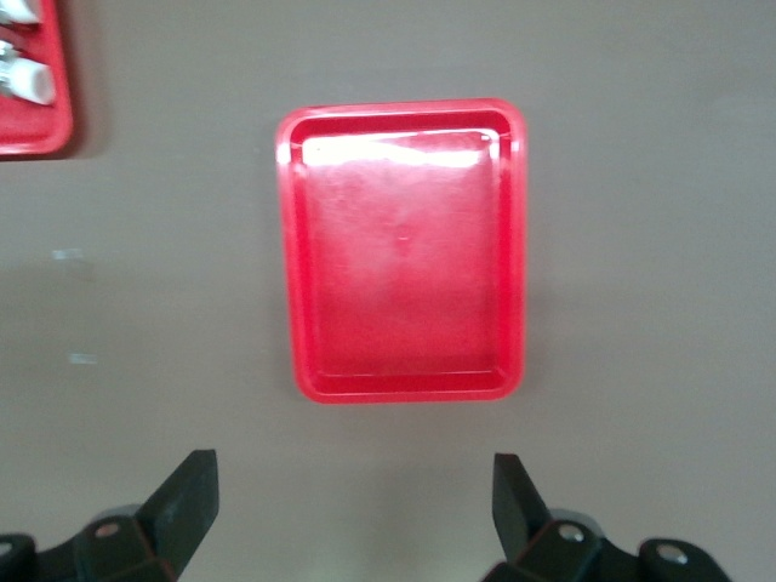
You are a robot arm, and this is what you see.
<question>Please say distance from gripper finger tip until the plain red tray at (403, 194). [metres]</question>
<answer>0.410</answer>
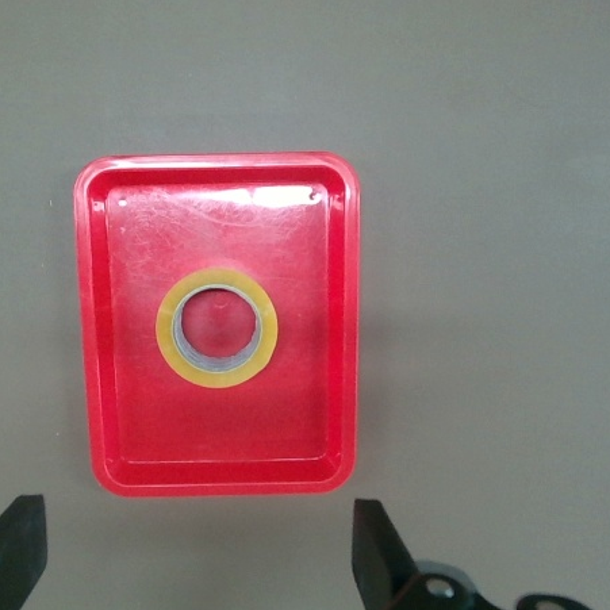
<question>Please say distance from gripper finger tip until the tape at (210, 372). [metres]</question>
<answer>0.325</answer>
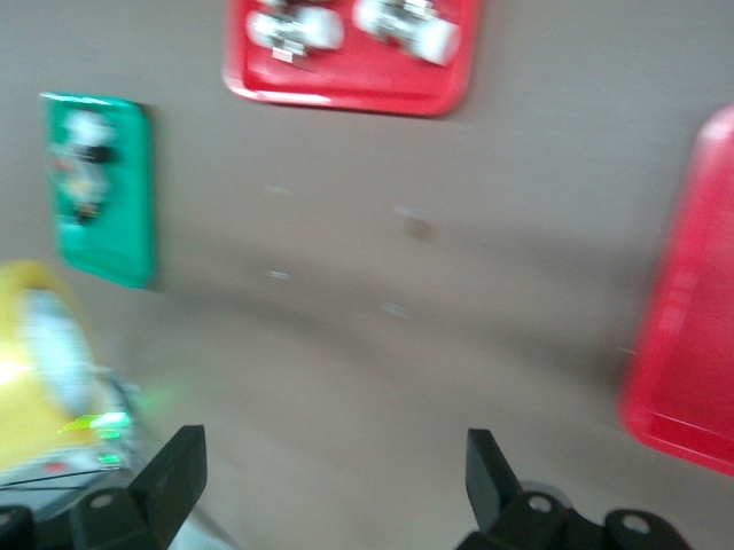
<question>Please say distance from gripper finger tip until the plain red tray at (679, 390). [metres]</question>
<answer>0.433</answer>
